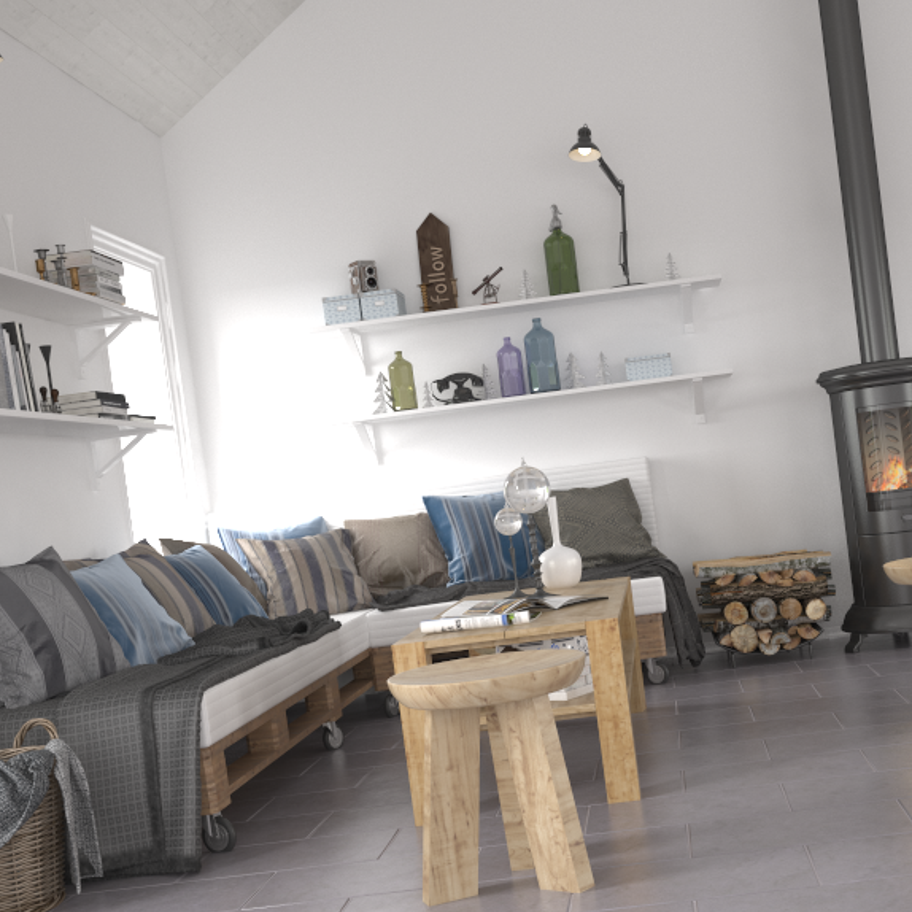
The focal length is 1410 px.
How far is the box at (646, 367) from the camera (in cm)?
625.9
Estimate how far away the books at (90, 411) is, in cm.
485.4
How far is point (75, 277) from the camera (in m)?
5.02
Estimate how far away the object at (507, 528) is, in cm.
480.5
